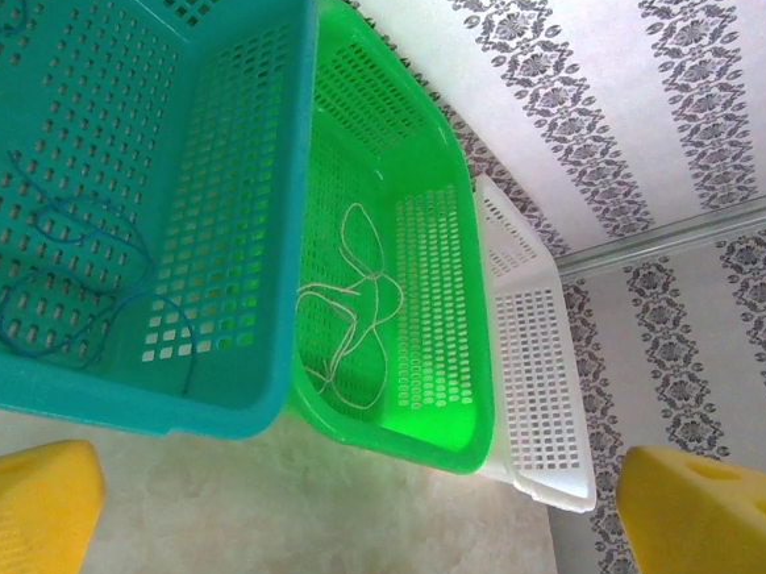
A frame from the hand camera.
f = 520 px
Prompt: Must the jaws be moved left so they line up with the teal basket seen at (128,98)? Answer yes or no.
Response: yes

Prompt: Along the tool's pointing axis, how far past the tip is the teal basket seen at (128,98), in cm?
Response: 29.9

